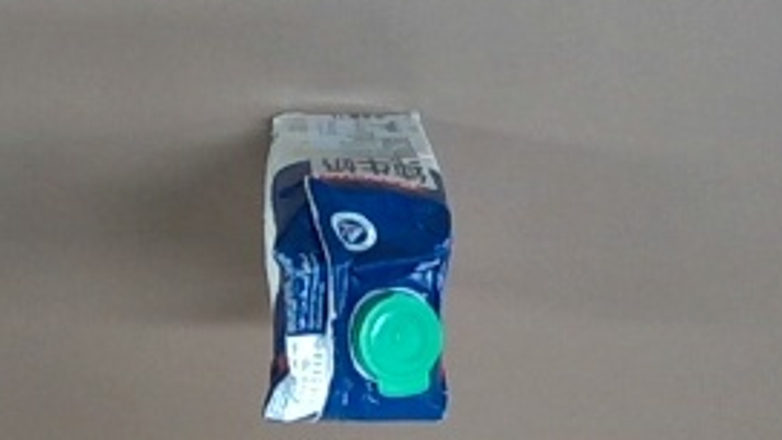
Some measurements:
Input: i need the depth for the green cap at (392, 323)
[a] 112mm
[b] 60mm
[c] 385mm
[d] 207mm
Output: c
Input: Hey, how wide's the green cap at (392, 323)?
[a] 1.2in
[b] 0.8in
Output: a
